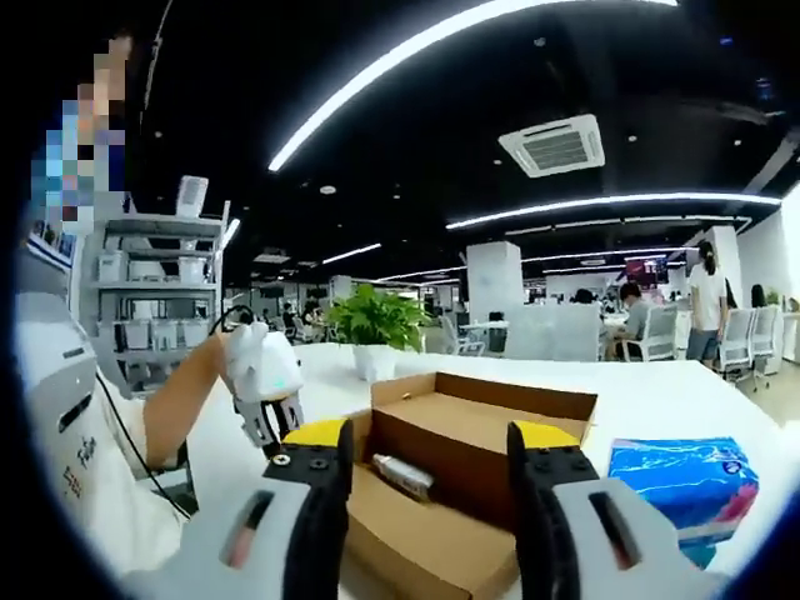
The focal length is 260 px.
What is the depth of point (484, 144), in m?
2.361
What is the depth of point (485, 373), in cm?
93.6
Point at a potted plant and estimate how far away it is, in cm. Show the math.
Location: (374, 329)
Edge pixels: (354, 347), (414, 302)
Apparent size = sqrt((414 - 354)^2 + (347 - 302)^2) = 75 px
Physical size ≈ 25.5 cm
Depth = focal length * physical size / apparent size = 260 * 25.5 / 75 = 88.4 cm
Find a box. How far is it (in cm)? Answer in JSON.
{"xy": [489, 425], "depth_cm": 31.2}
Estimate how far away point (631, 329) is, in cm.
200.2
